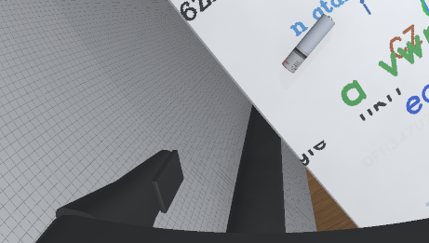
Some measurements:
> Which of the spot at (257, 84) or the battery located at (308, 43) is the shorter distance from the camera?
Pretty sure it's the battery located at (308, 43).
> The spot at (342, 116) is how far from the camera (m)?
Depth: 0.190 m.
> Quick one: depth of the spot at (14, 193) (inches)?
It's roughly 7.9 in from the lens.
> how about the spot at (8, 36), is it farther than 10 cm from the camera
Yes
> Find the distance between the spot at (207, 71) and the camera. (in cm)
It's 76.7 cm away.
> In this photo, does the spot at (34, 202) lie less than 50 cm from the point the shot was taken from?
Yes
